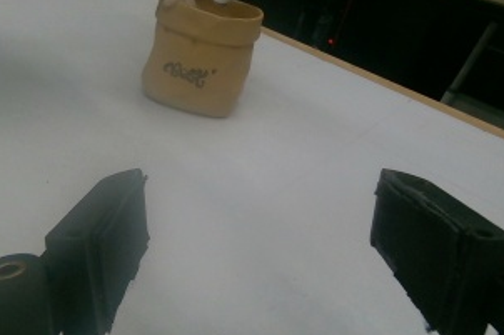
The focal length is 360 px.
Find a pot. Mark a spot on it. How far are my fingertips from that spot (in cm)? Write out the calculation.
Where the fingertips would meet: pixel (260, 204), depth ≈ 11.2 cm
Pot: pixel (201, 54), depth ≈ 25.6 cm
Forward = object depth − fingertip depth = 25.6 − 11.2 = 14.4 cm
Right of the fingertips ≈ -3.0 cm
Down from the fingertips ≈ -9.8 cm
Distance = √(forward² + right² + down²) = √(14.4² + (-3.0)² + (-9.8)²) = 17.7 cm
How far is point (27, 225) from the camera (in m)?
0.169
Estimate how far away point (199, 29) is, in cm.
24.6
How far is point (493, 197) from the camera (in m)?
0.275
